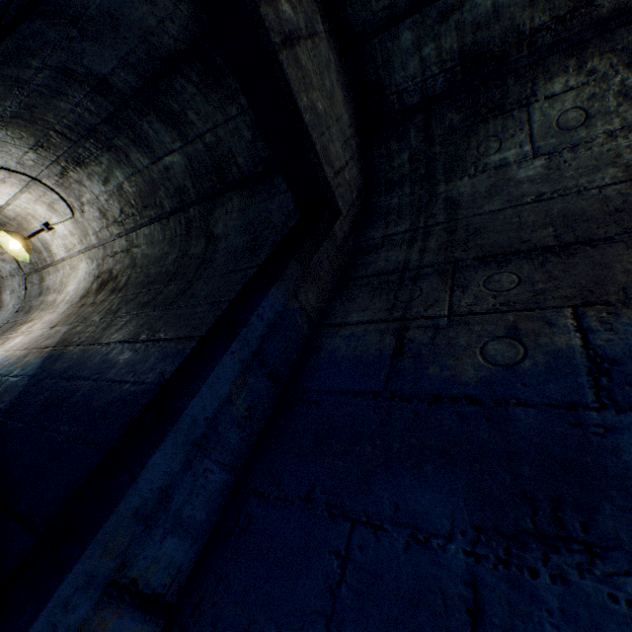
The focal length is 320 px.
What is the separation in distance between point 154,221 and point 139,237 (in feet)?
1.12

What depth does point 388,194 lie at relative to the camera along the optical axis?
74.4 inches

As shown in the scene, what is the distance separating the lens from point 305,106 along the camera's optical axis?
147 cm

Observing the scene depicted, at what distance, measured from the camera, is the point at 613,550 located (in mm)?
522

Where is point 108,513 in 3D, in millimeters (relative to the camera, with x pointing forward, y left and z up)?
(636, 418, -396)

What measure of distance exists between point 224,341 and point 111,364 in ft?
4.83

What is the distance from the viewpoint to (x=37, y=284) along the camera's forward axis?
504cm

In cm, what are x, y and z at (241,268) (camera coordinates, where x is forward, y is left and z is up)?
(229, 54, 35)

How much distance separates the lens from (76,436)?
152 cm

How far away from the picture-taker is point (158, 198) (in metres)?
3.14

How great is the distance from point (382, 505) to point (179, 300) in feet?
6.93

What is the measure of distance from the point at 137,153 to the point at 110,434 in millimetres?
2607

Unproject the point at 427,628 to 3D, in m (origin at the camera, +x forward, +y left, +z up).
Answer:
(0.54, -0.19, -0.54)

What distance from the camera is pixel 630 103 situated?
4.45 feet

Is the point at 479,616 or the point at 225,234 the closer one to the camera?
the point at 479,616

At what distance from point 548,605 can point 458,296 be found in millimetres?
835

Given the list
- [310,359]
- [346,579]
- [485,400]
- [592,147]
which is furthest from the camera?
[592,147]

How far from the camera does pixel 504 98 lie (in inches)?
64.0

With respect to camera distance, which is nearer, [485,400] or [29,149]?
[485,400]

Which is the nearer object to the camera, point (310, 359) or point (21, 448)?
point (310, 359)

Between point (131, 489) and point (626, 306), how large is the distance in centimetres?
128

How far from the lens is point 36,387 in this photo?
7.45 feet

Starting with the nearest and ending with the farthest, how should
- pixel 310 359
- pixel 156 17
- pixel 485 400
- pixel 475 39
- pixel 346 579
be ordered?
pixel 346 579
pixel 485 400
pixel 310 359
pixel 475 39
pixel 156 17
